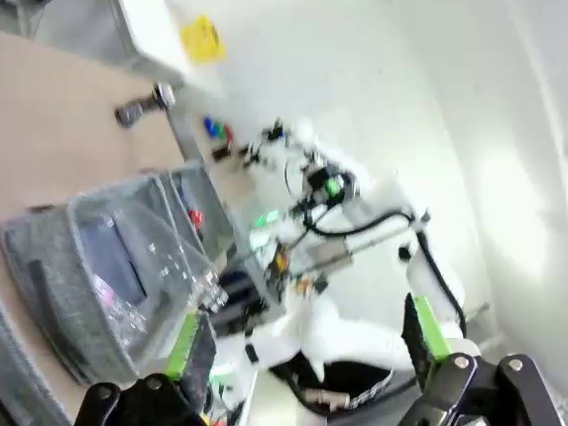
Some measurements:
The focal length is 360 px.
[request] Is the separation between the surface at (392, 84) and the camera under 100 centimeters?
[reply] No
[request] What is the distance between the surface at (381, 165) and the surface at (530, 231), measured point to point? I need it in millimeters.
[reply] ~1581 millimeters
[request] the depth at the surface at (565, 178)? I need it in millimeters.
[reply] ~1731 millimeters
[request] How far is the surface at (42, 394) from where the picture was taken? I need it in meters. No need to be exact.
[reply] ~0.23 meters
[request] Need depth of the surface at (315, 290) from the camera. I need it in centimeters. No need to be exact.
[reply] ~303 centimeters
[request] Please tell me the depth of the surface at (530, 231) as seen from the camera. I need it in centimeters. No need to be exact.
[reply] ~235 centimeters
